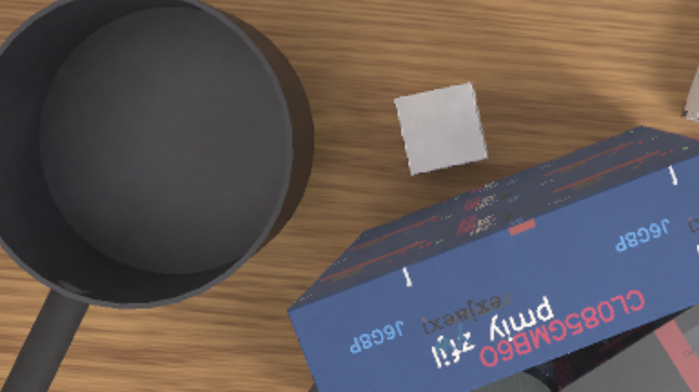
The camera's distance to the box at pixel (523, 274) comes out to 488 mm.
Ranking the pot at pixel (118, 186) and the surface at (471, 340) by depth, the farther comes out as the pot at pixel (118, 186).
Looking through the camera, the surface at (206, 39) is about 775 mm away.
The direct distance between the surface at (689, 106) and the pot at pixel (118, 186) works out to 340 mm.
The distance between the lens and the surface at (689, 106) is 729 mm.
